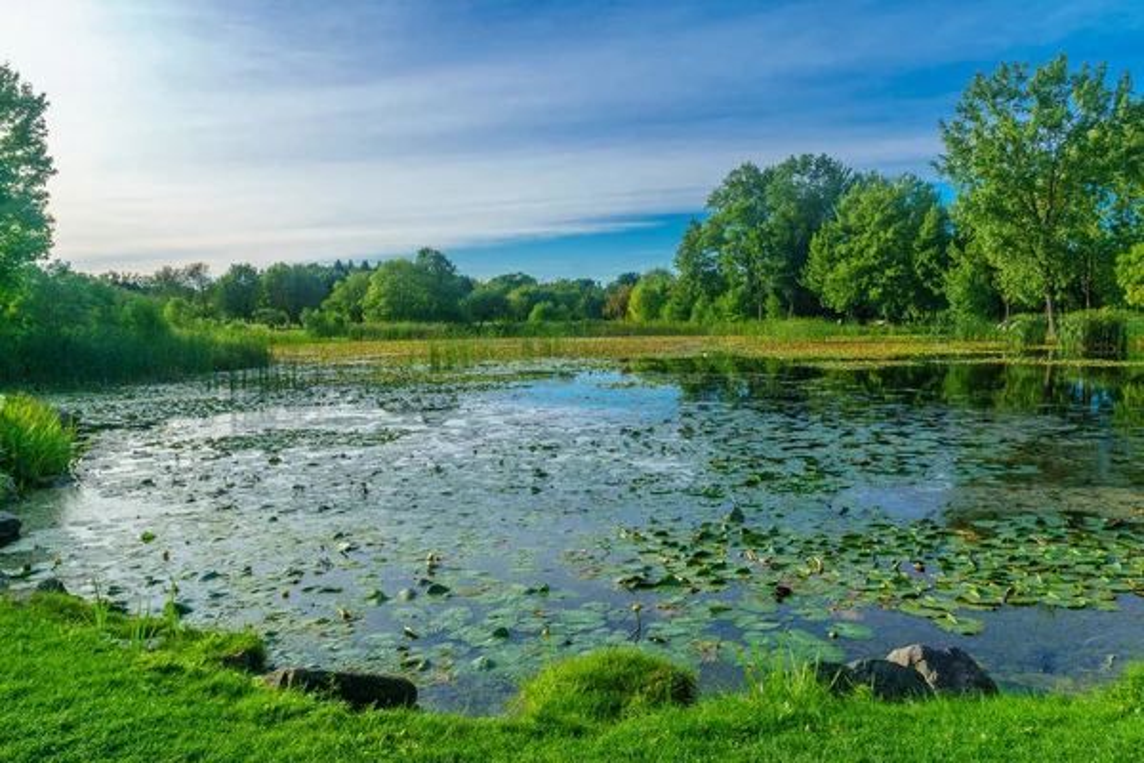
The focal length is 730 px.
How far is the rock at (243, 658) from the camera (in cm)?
475.4
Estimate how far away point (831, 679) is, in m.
4.234
